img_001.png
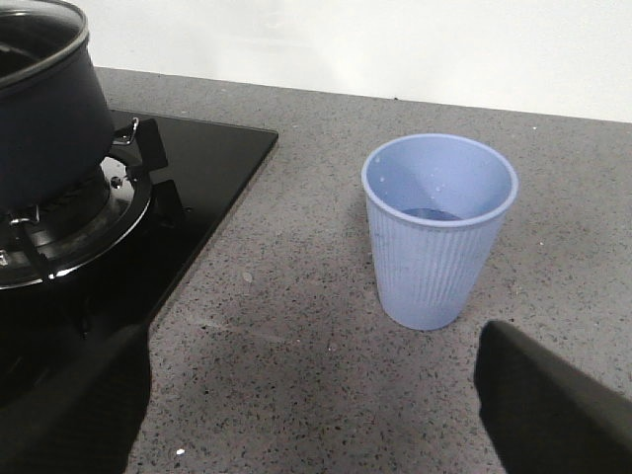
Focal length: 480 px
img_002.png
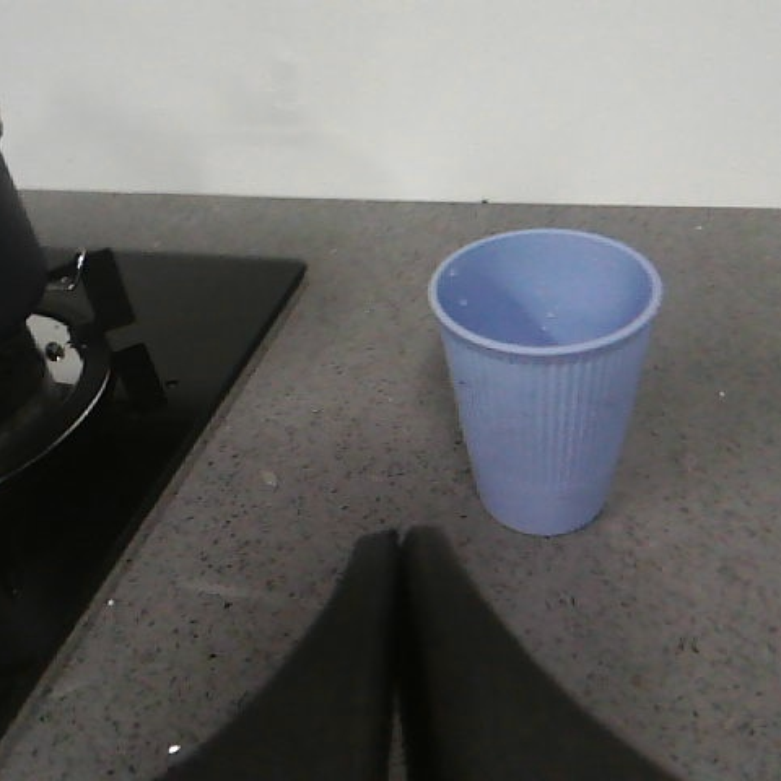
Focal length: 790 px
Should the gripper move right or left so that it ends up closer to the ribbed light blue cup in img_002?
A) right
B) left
A
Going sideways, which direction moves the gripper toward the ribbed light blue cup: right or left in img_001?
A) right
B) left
A
